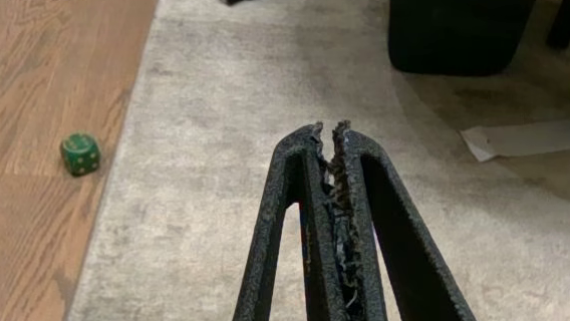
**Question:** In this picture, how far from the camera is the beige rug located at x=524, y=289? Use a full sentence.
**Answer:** The estimated depth of the beige rug located at x=524, y=289 from the camera is 91.4 cm.

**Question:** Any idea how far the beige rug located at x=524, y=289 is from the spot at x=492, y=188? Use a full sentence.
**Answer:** The 3D distance between the beige rug located at x=524, y=289 and the spot at x=492, y=188 comes to 19.5 cm.

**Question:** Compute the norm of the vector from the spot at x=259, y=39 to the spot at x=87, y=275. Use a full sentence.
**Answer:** The estimated distance from the spot at x=87, y=275 to the spot at x=259, y=39 is 63.0 cm.

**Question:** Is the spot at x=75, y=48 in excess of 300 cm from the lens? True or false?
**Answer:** False.

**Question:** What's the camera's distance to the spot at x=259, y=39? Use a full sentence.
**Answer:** The camera is separated from the spot at x=259, y=39 by 131.6 cm.

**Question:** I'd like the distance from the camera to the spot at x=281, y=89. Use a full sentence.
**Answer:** Looking through the camera, the spot at x=281, y=89 is about 120.1 cm away.

